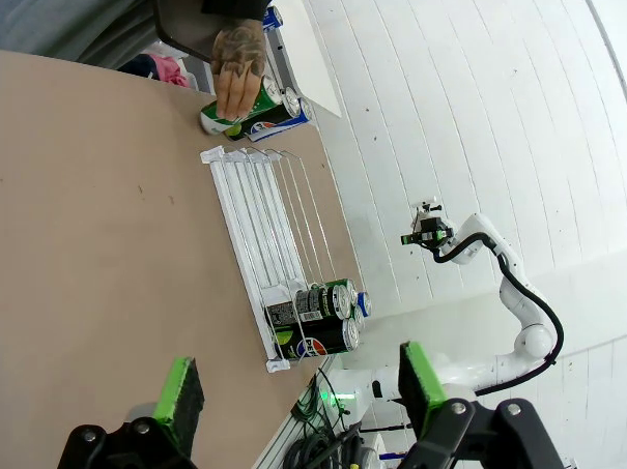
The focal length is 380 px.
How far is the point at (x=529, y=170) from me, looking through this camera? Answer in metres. 1.453 m
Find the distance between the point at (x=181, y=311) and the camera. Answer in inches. 17.6 in
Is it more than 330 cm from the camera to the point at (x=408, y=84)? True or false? false
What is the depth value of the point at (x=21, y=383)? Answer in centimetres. 22.8 cm
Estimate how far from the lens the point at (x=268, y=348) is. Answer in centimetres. 60.6 cm
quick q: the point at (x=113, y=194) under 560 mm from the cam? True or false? true
